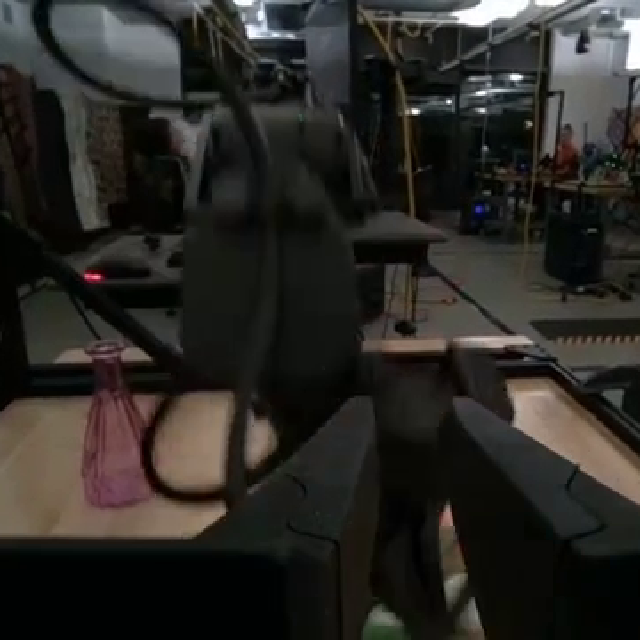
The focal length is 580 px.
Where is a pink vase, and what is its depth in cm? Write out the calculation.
Pixel: (114, 480)
Edge pixels: (102, 341), (119, 506)
Apparent size = √((119 − 102)² + (506 − 341)²) = 166 px
Real size ≈ 15.2 cm
Distance from the camera = focal length × real size / apparent size = 580 × 15.2 / 166 = 53.1 cm
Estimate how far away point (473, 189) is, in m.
5.630
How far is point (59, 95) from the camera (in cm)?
475.5
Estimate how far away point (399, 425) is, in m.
0.226
